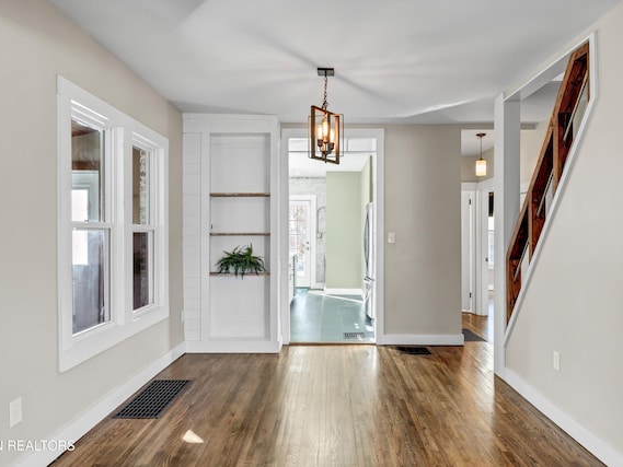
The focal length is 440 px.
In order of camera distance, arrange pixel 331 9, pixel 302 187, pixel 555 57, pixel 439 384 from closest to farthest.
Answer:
1. pixel 331 9
2. pixel 555 57
3. pixel 439 384
4. pixel 302 187

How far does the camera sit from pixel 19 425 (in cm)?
227

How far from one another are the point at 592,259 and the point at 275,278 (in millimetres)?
3050

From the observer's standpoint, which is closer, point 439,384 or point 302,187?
point 439,384

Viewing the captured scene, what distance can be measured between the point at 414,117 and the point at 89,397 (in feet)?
12.9

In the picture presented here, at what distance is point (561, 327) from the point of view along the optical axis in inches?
116

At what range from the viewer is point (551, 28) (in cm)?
270

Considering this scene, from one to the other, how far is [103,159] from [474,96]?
323 cm

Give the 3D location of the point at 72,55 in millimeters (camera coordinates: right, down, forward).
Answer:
(-1453, -1088, 2738)

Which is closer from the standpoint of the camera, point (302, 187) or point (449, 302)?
point (449, 302)

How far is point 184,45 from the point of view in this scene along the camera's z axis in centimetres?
299

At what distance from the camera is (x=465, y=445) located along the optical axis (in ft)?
8.59

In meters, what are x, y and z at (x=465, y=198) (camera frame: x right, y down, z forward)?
(2.48, -0.56, 6.99)

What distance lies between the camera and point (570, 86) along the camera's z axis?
3.00 metres

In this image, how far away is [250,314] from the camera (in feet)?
16.2

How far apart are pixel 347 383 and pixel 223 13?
115 inches

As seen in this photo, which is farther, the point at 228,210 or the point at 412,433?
the point at 228,210

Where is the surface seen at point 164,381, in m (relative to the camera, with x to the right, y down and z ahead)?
(-1.27, 1.28, 3.88)

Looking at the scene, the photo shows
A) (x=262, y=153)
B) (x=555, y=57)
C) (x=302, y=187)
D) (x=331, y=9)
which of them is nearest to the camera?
(x=331, y=9)

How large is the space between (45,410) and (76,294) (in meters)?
0.73

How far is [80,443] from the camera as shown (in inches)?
107

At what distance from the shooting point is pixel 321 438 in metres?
2.75

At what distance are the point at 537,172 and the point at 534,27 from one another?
112cm
